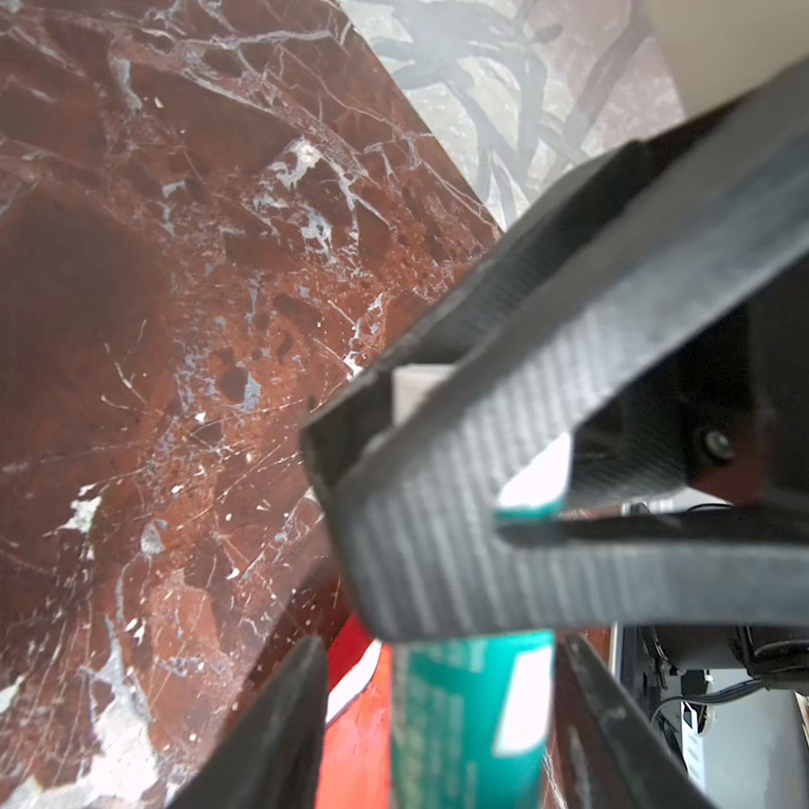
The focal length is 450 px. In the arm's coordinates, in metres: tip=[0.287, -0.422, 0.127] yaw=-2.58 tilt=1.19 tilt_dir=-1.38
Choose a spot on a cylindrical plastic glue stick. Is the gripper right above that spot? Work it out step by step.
Cylindrical plastic glue stick: pixel (468, 770)
Spot straight below the gripper: (235, 684)
Gap right in the picture ≈ -0.021 m, ignoring height (the point only appears right of the landing spot because of the viewpoint)
Gap up in the picture ≈ -0.015 m
Picture right, in the arm's axes = (cos(yaw), sin(yaw)) = (cos(-2.58), sin(-2.58)) = (-0.846, -0.533)
Picture up, in the arm's axes = (-sin(yaw), cos(yaw)) = (0.533, -0.846)
Move = gap right · picture right + gap up · picture up = -0.021 · (-0.846, -0.533) + (-0.015) · (0.533, -0.846) = (0.010, 0.024) m
Target = tip + move = (0.287, -0.422) + (0.010, 0.024) = (0.297, -0.398) m
Distance to move = √(0.010² + 0.024²) = 0.026 m
Lined up (within 0.02 m)? 0.026 ≥ 0.02, so no
